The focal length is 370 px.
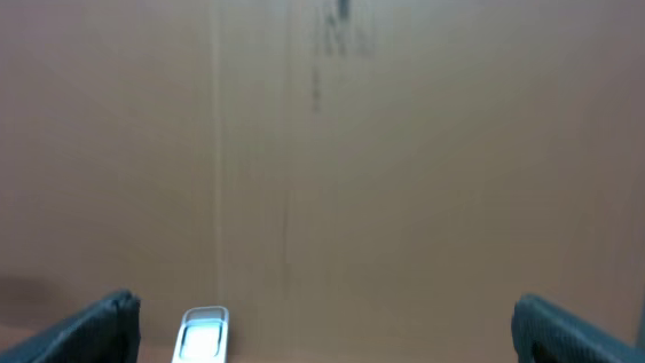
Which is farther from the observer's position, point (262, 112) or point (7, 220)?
point (7, 220)

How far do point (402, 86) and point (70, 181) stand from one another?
27.75 inches

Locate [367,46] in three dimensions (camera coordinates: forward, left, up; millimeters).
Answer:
(637, -78, 234)

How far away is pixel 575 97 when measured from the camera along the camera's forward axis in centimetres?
59.5

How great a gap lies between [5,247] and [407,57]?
0.960m

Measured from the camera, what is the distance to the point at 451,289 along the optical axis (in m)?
0.694

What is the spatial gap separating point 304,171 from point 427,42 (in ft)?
1.027

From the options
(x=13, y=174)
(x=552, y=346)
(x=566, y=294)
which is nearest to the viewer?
(x=552, y=346)

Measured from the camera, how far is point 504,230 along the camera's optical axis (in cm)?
65.6

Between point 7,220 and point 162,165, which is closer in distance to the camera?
point 162,165

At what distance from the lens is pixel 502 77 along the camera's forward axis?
60.8 cm

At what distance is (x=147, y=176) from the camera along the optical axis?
759mm

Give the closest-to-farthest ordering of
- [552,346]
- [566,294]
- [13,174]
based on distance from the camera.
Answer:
[552,346]
[566,294]
[13,174]

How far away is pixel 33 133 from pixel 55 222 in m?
0.194

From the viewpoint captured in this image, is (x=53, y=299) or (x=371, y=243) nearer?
(x=371, y=243)

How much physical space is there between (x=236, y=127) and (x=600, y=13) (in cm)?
64.2

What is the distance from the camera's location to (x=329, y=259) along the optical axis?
0.724 m

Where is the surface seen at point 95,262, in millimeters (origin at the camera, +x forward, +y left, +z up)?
(825, 493, -177)

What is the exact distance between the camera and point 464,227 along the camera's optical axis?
668mm

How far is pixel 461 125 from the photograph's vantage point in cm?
63.4

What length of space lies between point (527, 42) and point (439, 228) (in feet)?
1.139

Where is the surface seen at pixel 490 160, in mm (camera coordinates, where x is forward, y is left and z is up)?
(637, -294, 36)

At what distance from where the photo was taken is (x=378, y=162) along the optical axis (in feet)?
2.203
